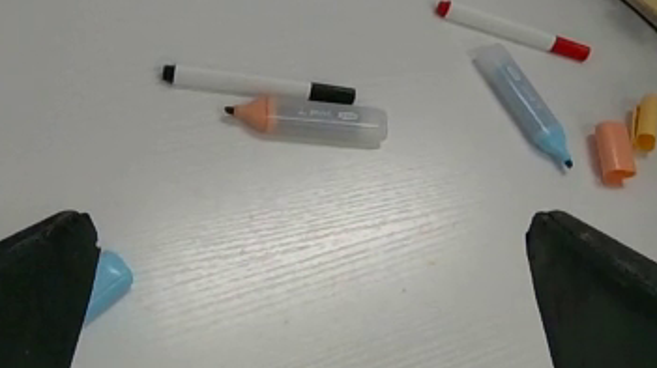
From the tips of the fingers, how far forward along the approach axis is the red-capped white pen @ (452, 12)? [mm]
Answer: 331 mm
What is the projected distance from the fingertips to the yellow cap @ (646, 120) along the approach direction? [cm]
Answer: 26.0 cm
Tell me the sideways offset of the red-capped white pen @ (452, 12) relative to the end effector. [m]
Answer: Right 0.090 m
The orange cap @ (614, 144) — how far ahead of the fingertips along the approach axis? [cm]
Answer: 23.7 cm
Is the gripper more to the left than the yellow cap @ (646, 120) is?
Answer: Yep
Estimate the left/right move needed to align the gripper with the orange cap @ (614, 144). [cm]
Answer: Right 19.8 cm
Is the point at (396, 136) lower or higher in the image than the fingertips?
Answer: Higher
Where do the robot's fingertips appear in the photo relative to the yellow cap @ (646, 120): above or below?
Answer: Below
